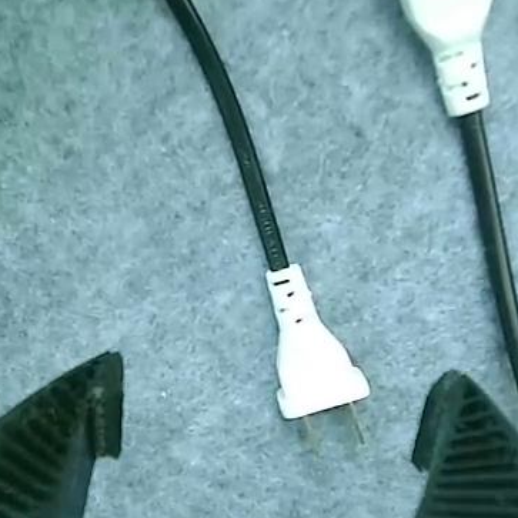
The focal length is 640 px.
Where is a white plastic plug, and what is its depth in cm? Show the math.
Position in the image: (318, 377)
Edge pixels: (287, 267), (327, 408)
Apparent span = √((327 - 287)² + (408 - 267)²) = 147 px
Actual span ≈ 3.9 cm
Distance = focal length · actual span / apparent span = 640 · 3.9 / 147 = 17.0 cm
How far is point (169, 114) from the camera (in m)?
0.173
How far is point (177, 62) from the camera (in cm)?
17.0
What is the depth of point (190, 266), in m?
0.181
